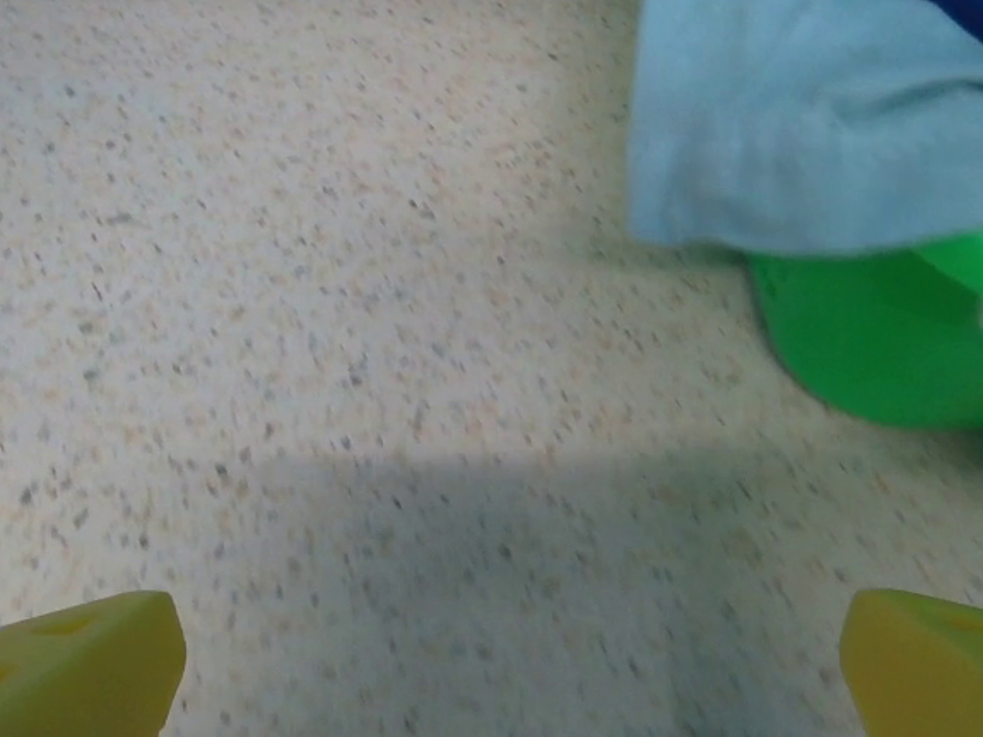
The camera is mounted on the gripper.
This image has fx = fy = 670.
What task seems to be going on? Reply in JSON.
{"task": "handling or sorting fabric items"}

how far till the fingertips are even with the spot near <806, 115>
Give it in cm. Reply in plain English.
4.8 cm along the approach axis.

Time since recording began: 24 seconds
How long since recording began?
24 seconds

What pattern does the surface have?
Small, scattered speckles

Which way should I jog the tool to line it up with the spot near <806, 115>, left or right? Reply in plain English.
Confirmed: right.

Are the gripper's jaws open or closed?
The gripper's jaws are wide apart, so it is open.

